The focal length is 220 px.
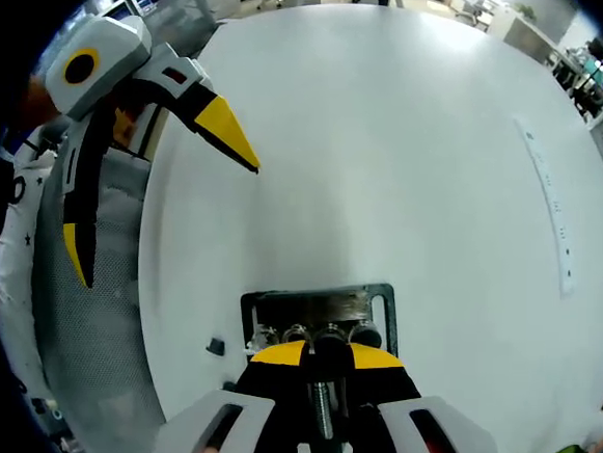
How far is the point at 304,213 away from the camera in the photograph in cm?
20.9

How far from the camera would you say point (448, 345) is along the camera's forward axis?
15.5cm

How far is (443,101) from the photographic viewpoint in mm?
226

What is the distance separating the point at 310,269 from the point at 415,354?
13.0 centimetres

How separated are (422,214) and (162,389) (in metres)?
0.37

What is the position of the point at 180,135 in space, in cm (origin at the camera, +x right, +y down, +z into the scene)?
(-18.0, -13.4, 26.9)

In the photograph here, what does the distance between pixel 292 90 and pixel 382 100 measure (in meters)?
0.12

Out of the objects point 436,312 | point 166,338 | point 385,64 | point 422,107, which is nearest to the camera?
point 436,312

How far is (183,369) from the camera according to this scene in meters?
0.19

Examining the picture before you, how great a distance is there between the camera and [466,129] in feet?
0.69

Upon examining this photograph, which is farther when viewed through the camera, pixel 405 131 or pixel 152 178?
pixel 152 178

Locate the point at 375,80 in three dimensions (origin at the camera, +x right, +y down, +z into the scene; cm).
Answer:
(9.7, -20.6, 24.7)

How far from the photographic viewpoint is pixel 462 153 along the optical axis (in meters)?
0.20

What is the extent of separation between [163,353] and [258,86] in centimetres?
37.3

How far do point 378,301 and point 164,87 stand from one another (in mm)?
229

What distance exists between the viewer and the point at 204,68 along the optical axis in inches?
12.46

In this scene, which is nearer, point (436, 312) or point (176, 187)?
point (436, 312)

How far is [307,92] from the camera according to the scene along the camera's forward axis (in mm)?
252

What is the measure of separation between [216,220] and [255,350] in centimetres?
13.8

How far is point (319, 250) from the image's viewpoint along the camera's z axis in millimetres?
198

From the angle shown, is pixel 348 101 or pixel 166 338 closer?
pixel 166 338

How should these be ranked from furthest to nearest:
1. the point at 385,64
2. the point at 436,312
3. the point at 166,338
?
the point at 385,64 > the point at 166,338 > the point at 436,312

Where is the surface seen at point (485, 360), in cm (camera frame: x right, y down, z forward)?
(19.3, 14.2, 14.0)
